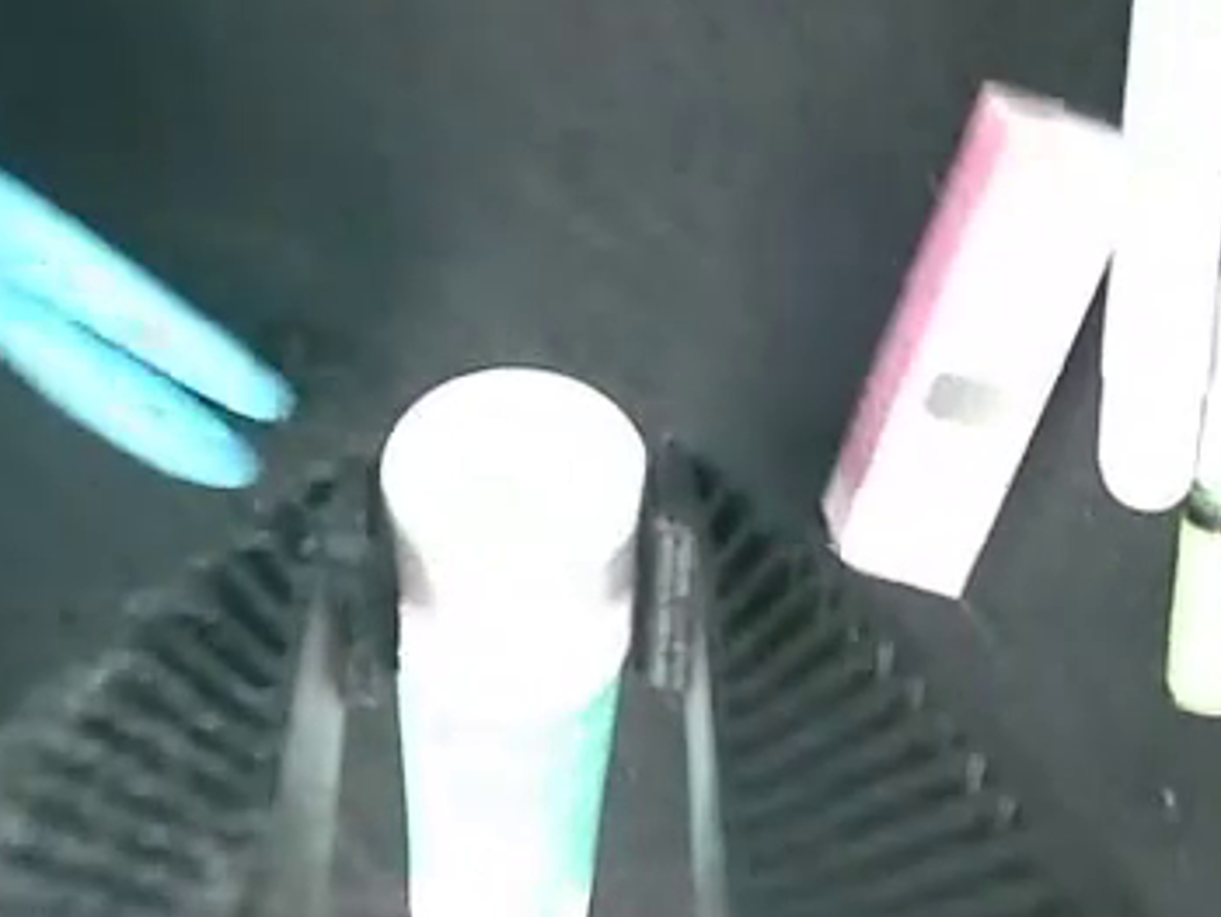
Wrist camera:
How far into the scene is the pink eraser @ [1016, 249], counting from the camera (cm)?
Answer:
18.2
For the pink eraser @ [1016, 249], is its width over 1 centimeter? Return a boolean.
Answer:
True
How long does the pink eraser @ [1016, 249] measure from end to end (cm)?
Answer:
6.4
